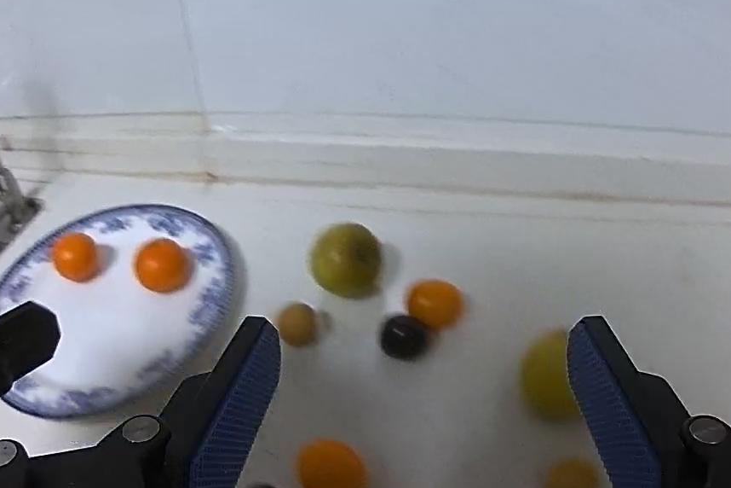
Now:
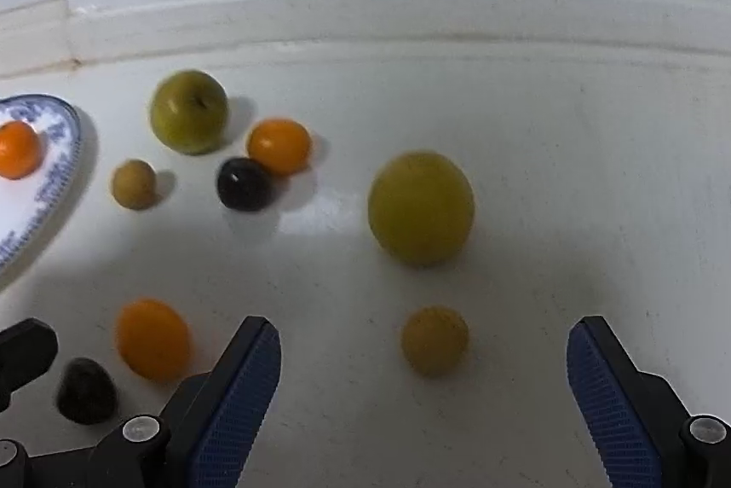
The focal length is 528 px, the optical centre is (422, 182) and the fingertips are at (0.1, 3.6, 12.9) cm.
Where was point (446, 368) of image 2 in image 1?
out of view
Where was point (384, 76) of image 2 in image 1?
[516, 233]
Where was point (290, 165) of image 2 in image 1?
[442, 320]
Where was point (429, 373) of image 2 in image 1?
out of view
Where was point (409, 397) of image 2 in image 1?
out of view
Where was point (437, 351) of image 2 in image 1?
out of view
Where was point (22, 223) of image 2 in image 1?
[179, 344]
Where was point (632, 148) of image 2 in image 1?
[727, 308]
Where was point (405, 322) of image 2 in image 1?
[547, 468]
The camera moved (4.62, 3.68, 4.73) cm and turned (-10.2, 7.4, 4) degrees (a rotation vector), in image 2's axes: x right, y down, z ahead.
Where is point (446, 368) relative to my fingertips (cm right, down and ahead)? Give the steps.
In image 1: out of view, so can't triangulate
Depth by eye ≈ 19.5 cm
Right of the camera ≈ 0.9 cm
Down from the camera ≈ 7.2 cm
From the fingertips = (right, down, depth) - fingertips = (0.9, 7.2, 19.5) - (0.1, 3.6, 12.9) = (0.8, 3.6, 6.6) cm
Between the fingers? no
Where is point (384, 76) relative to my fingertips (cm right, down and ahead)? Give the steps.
In image 1: (516, 233)
Lens distortion: small
With the camera's turn undone = (516, 233) rotated by (10.2, -7.4, -4) degrees = (447, 134)
Disparity in x = 447 - 384 = 63 px
Pixels from centre = 447 - 422 = 25 px
Depth = (focal length * move right - pixels from centre * move ahead) / disparity = (528 * 4.62 - 25 * 4.73) / 63 = (2439.36 - 118.25) / 63 = 2321.11 / 63 = 36.8 cm
Right of the camera = (x - centre x) * depth / focal length = (384 - 422) * 36.8 / 528 = -2.6 cm
Down from the camera = (y - centre y) * depth / focal length = (76 - 182) * 36.8 / 528 = -7.4 cm
From the fingertips = (right, down, depth) - fingertips = (-2.6, -7.4, 36.8) - (0.1, 3.6, 12.9) = (-2.7, -11.0, 23.9) cm
Between the fingers? no
